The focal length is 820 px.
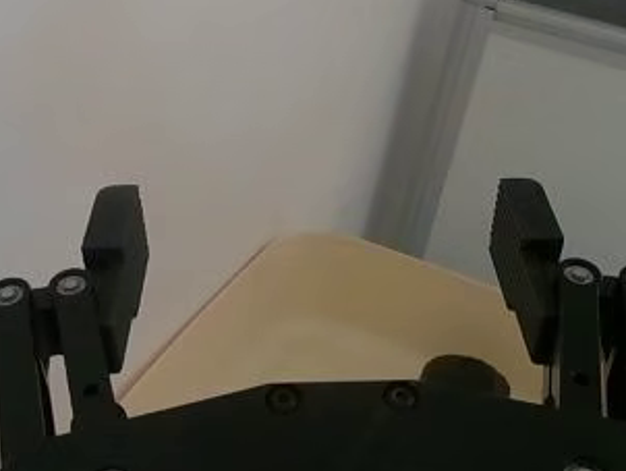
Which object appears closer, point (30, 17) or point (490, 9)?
point (30, 17)

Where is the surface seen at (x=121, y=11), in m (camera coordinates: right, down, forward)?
(-0.070, -0.082, 0.289)

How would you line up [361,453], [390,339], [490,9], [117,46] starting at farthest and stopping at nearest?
[490,9] > [390,339] > [117,46] > [361,453]

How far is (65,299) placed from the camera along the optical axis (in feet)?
0.51

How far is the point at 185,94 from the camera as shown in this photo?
371 mm

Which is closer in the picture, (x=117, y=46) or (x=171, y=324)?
(x=117, y=46)

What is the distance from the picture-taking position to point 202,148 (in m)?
0.41

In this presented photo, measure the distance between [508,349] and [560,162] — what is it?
36.0 cm

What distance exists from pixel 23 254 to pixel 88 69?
0.229ft

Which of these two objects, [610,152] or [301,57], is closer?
[301,57]

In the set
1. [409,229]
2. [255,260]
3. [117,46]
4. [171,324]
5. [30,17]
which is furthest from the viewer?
[409,229]

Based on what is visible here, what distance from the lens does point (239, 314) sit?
0.56 metres

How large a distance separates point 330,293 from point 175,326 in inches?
7.58

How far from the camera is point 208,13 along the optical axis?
36.1 cm

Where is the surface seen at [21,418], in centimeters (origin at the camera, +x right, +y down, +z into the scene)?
(-4.9, 3.0, 14.1)

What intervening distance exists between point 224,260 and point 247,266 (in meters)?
0.04

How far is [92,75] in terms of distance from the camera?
0.29 meters

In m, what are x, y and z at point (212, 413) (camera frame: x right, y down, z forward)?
(-0.015, 0.027, 0.128)

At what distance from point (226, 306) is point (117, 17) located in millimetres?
276

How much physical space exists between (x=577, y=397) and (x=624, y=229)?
0.84 meters

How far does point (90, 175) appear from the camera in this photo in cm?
31.6

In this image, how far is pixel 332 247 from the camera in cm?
62.3

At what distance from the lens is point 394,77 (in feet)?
2.76
